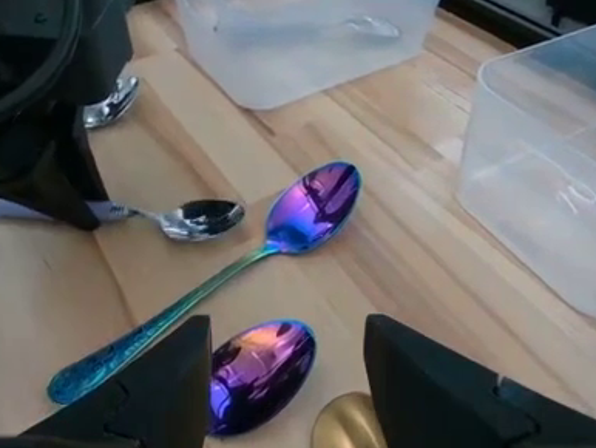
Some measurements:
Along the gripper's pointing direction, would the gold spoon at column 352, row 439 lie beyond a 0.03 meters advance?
yep
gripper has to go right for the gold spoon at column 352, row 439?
yep
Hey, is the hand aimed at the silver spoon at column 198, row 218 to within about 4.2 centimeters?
nope
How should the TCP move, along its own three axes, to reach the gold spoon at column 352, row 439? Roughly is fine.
right 1 inch, then down 4 inches, then forward 3 inches
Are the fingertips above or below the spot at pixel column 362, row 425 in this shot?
above
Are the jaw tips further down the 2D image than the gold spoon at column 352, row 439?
nope
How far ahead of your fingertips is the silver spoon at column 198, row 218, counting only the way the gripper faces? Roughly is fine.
7 inches
